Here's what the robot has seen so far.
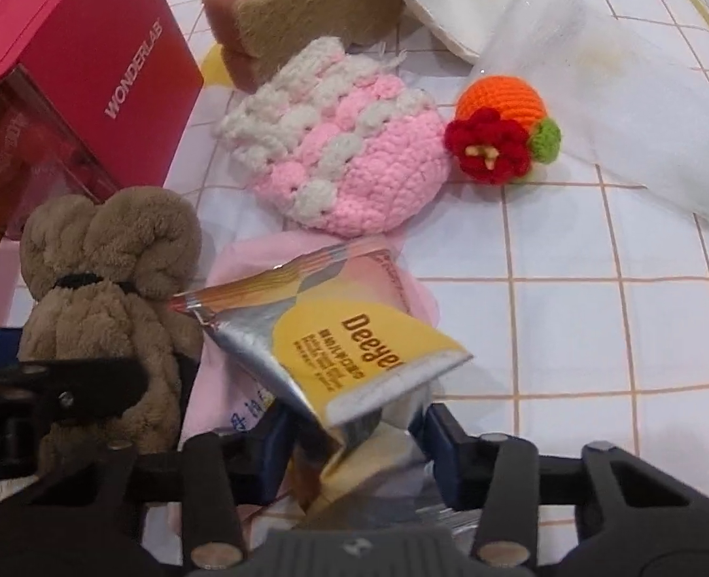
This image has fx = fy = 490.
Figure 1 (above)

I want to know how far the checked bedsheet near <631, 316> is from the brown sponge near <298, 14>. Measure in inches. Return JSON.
{"value_in": 8}

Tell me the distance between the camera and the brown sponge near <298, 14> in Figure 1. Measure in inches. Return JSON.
{"value_in": 8}

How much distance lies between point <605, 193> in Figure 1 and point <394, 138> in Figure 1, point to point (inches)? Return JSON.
{"value_in": 4}

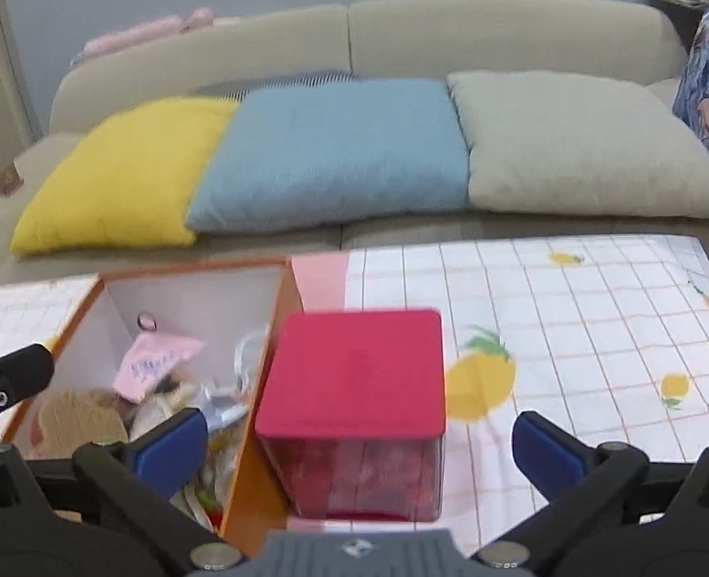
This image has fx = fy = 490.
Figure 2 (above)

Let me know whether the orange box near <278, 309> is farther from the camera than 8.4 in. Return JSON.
{"value": true}

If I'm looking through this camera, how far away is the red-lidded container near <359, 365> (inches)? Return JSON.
{"value_in": 13}

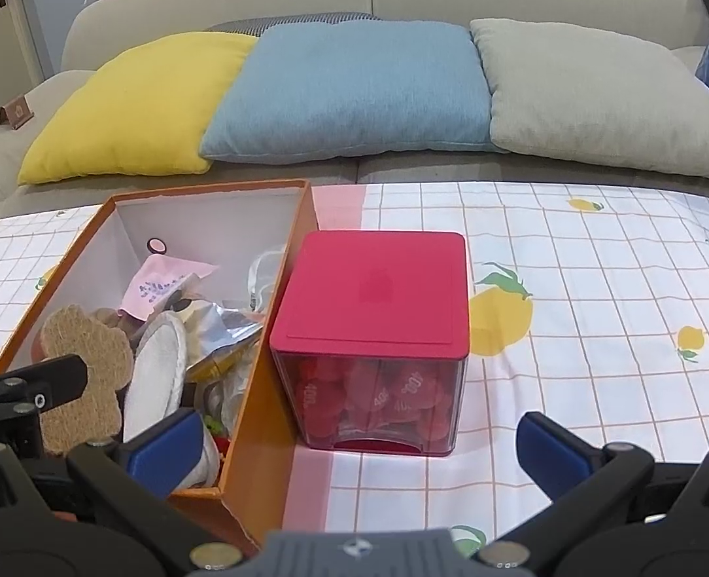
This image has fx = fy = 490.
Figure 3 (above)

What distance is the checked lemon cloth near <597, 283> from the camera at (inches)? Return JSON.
{"value_in": 18}

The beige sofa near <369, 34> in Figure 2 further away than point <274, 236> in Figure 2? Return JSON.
{"value": true}

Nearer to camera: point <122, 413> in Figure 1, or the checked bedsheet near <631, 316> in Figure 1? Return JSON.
{"value": "point <122, 413> in Figure 1"}

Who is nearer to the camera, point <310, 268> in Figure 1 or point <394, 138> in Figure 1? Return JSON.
{"value": "point <310, 268> in Figure 1"}

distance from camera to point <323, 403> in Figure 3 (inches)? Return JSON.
{"value_in": 12}

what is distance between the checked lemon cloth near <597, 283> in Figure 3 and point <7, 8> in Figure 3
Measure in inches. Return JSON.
{"value_in": 132}

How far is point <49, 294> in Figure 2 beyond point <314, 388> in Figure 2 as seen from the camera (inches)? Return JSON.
{"value_in": 14}

